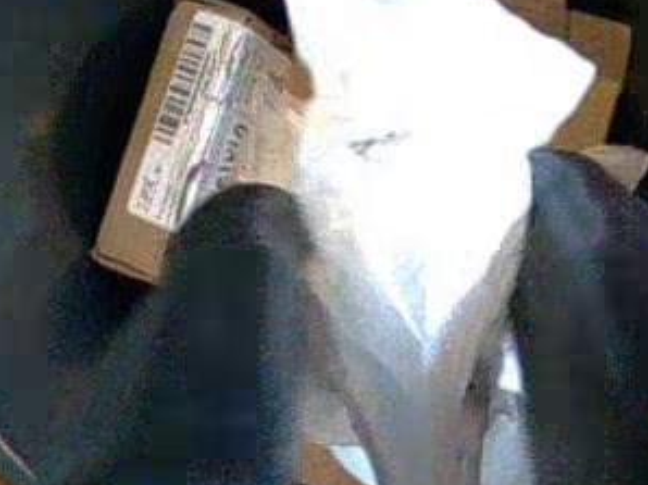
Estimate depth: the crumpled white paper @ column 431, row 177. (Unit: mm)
88
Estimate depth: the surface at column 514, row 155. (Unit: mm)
92
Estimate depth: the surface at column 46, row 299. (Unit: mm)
355
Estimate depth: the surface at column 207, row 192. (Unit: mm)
398
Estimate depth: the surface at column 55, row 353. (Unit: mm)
341
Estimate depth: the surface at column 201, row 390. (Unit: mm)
63
